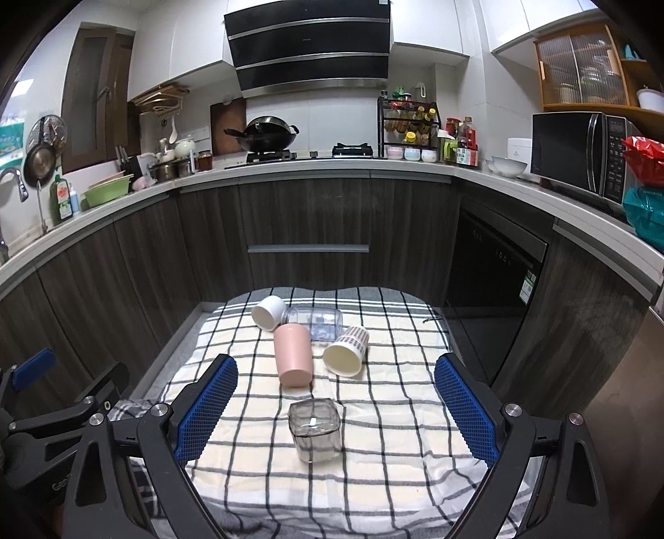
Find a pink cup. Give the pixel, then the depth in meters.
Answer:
(293, 355), 0.437 meters

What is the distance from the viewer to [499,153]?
93.2 cm

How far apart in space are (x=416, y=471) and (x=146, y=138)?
7.449 ft

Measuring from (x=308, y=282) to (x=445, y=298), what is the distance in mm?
726

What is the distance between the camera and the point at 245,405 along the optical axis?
398mm

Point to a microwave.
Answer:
(581, 154)

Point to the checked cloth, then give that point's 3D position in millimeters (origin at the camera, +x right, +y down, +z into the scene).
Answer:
[394,398], at (103, 201, 410)

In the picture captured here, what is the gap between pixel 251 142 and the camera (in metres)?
1.14

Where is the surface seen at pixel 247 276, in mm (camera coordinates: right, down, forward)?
(-478, -45, 1314)

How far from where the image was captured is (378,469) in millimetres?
294

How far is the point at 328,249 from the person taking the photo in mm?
1210

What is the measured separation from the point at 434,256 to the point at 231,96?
1.64 meters

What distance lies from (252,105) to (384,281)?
4.676ft

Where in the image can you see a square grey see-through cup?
[314,429]

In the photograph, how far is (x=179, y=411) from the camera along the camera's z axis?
6.9 centimetres

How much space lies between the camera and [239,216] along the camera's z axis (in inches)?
45.13

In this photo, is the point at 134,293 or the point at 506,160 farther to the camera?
the point at 134,293

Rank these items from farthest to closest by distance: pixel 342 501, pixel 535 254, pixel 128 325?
pixel 128 325 → pixel 535 254 → pixel 342 501

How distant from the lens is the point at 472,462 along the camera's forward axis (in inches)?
10.90

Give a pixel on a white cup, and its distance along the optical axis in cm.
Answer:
(268,312), 55.6 cm

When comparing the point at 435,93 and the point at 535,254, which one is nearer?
the point at 535,254

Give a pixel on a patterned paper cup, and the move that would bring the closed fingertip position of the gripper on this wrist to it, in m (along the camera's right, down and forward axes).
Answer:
[345,350], offset (0.016, 0.081, 0.313)

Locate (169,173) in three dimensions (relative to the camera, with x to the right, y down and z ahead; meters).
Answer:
(-1.157, -0.775, 1.371)
